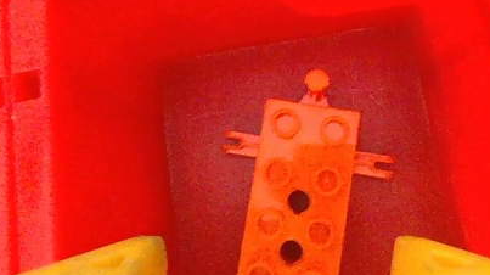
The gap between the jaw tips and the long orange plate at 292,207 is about 56 mm.
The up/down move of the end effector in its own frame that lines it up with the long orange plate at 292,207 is 28 mm down.
